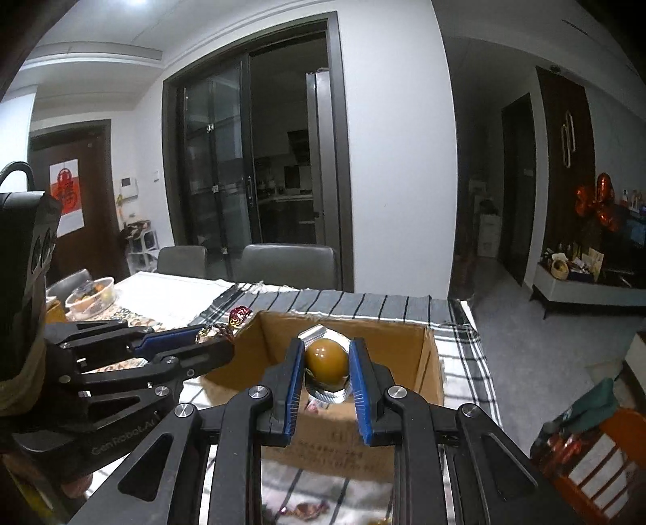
Give the 3D distance separating the spot at (166, 231) and the spot at (281, 275). 173 cm
Give the 3D distance separating the spot at (267, 328) and the spot at (333, 421). 20 cm
Give the 3D distance separating the spot at (233, 108) and the spot at (275, 144). 218 cm
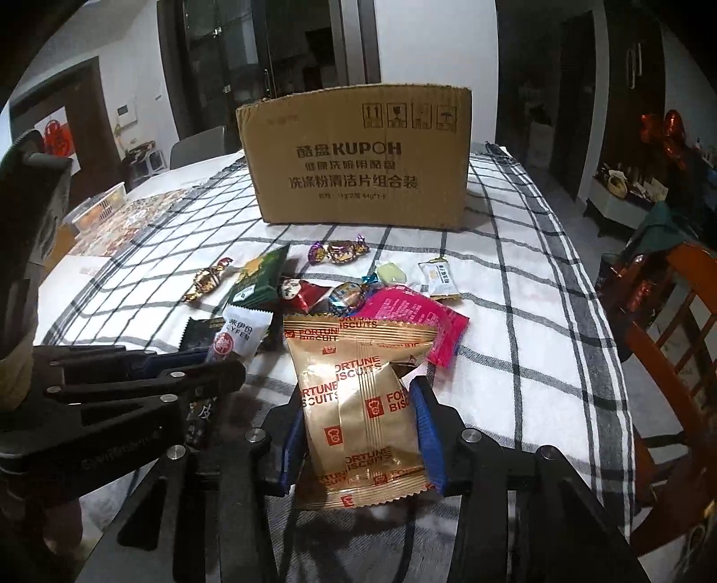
Give the 3D distance separating the spot at (343, 537) and the spot at (295, 201). 30 cm
Give the 3D distance separating the spot at (153, 157) and the spot at (456, 203). 247 cm
Give the 3D distance separating the spot at (481, 296) and the spot at (146, 218). 67 cm
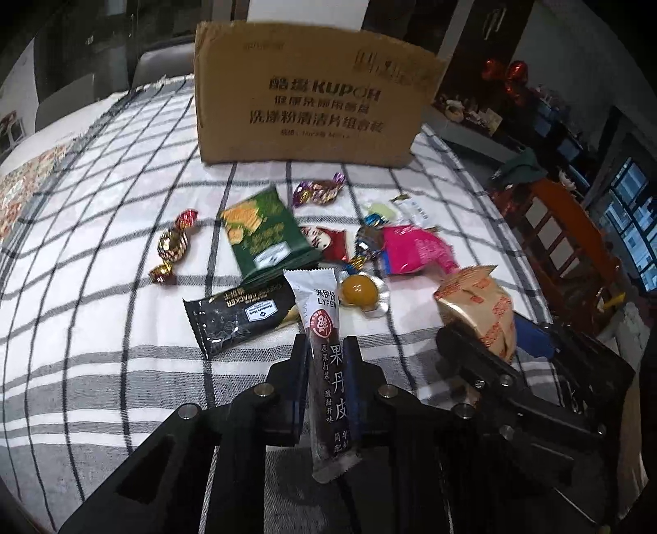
Give the 3D distance separating the spot at (407, 216) and the spot at (481, 295). 14 cm
Give the 3D distance separating the spot at (236, 417) and the spot at (473, 219). 31 cm
Give the 3D distance separating the spot at (304, 196) and the spot at (430, 400). 19 cm
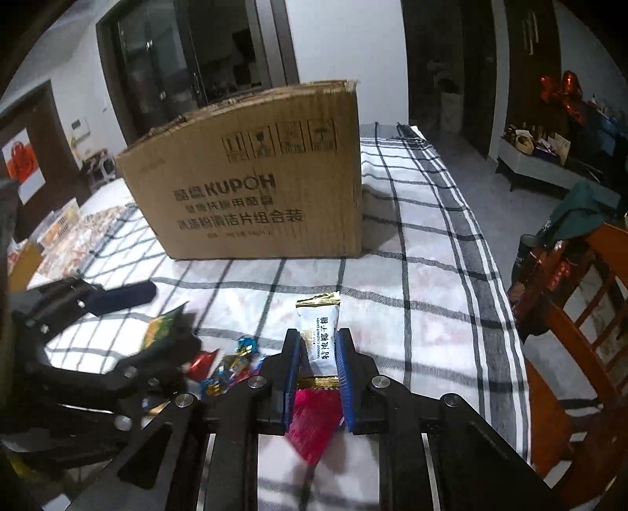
Give the 3D distance separating the spot at (256, 313) and the spot at (219, 386). 7 cm
Give the 3D distance separating the spot at (200, 97) and the spot at (356, 311). 178 cm
Give the 3D distance separating the spot at (288, 200) and the spot at (196, 133). 9 cm
